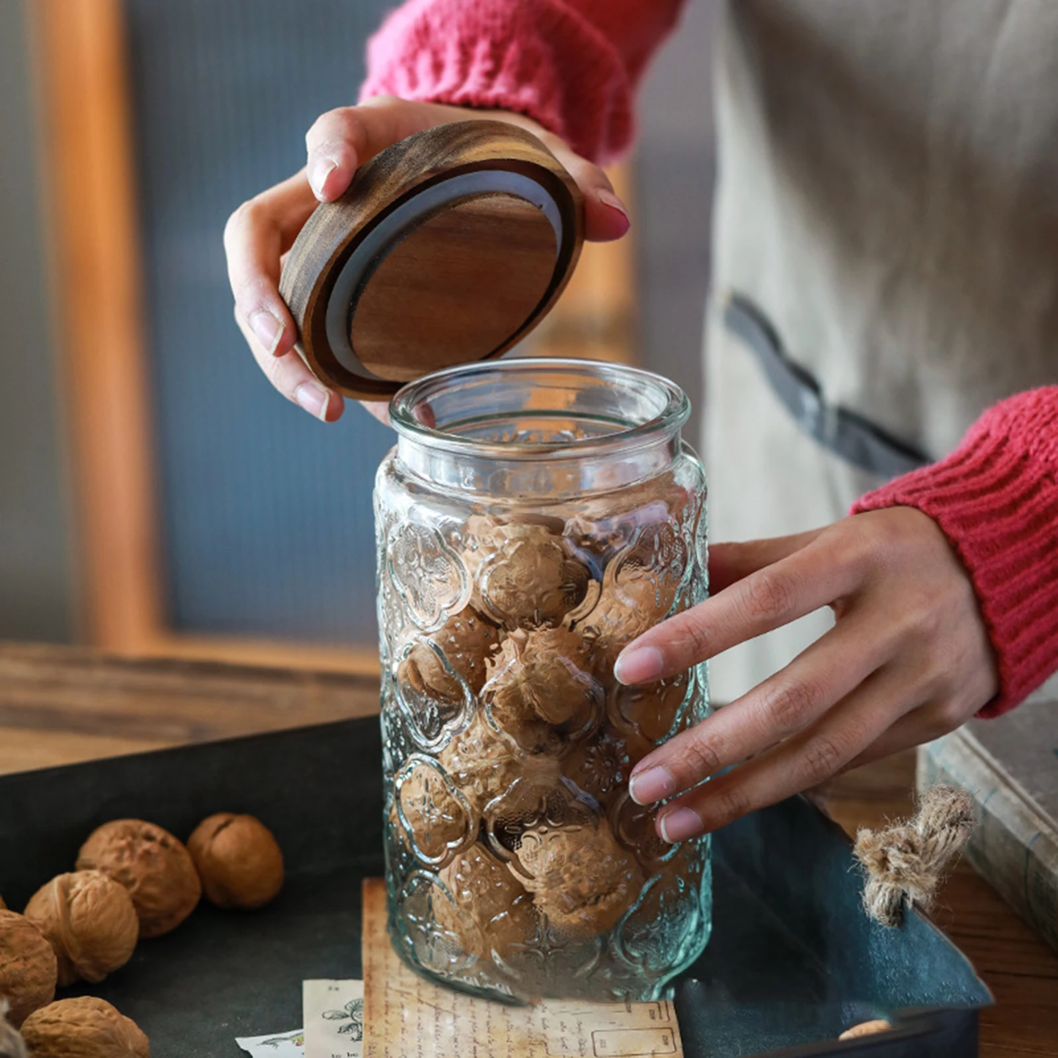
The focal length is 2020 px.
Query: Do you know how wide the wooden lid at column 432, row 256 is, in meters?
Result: Around 0.094 meters.
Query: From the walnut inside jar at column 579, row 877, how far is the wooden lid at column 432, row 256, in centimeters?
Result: Around 18.5 centimeters.
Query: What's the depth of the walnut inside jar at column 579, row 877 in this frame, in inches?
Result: Around 22.5 inches.
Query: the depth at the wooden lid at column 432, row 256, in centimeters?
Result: Around 59.1 centimeters.
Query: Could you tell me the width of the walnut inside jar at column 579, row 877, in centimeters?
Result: Around 3.7 centimeters.
